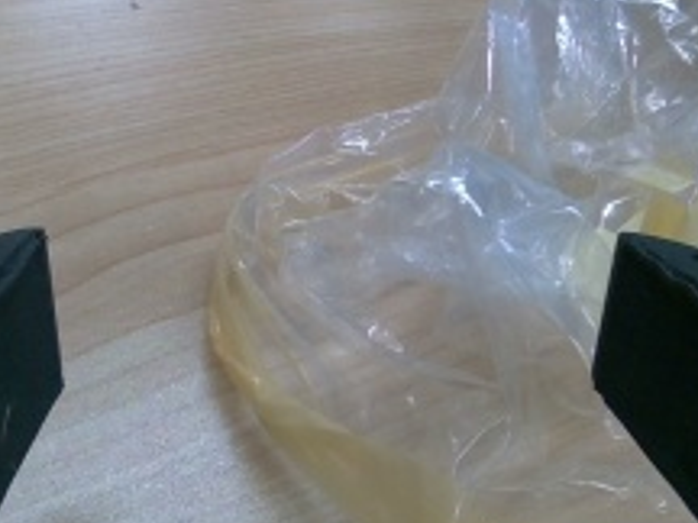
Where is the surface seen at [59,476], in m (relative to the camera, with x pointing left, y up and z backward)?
(0.057, -0.043, -0.133)

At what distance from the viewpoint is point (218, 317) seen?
0.158m

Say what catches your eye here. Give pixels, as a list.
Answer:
- bag [550, 314]

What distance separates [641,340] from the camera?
0.099 metres

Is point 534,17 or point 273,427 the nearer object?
point 273,427

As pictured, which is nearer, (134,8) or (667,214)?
(667,214)

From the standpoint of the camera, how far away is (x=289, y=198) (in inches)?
7.11

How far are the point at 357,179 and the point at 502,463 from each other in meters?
0.083

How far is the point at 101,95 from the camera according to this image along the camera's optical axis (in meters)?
0.195

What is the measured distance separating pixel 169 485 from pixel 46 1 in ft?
0.517

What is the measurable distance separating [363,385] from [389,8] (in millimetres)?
156

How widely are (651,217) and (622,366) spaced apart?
6.7 centimetres

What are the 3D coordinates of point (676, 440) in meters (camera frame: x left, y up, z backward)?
(-0.041, -0.023, -0.092)

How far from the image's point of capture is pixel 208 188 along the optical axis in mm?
186

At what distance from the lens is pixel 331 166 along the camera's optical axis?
0.635ft

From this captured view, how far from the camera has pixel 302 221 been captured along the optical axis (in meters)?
0.177

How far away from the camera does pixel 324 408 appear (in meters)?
0.152

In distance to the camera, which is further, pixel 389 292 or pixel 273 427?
pixel 389 292
